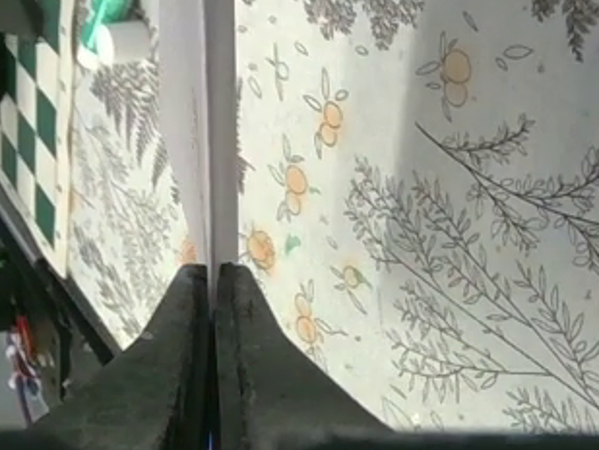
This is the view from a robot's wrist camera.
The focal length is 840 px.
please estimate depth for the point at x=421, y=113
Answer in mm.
259 mm from the camera.
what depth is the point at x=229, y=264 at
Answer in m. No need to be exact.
Maybe 0.14 m.
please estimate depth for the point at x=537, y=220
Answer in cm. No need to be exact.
Approximately 23 cm.
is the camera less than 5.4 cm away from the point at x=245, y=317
nope
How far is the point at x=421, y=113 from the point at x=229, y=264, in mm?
I get 139 mm.
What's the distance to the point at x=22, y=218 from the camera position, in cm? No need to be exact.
It's about 63 cm away.
